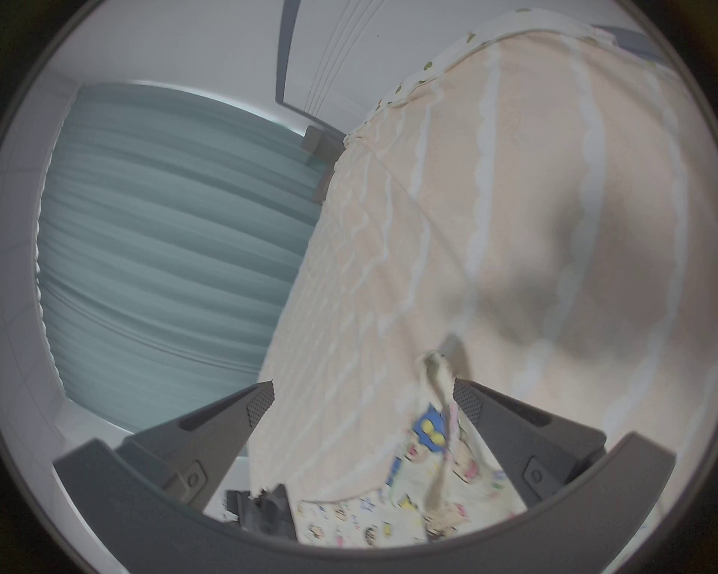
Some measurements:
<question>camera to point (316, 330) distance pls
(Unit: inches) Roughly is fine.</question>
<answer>20 inches</answer>
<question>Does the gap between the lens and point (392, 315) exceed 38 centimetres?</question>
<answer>No</answer>
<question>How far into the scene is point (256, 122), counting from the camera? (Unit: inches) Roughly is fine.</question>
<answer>34 inches</answer>
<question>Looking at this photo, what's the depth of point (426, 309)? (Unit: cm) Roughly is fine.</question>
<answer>21 centimetres</answer>
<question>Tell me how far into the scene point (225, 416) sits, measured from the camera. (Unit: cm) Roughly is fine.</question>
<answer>5 centimetres</answer>
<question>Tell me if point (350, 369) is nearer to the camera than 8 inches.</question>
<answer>No</answer>
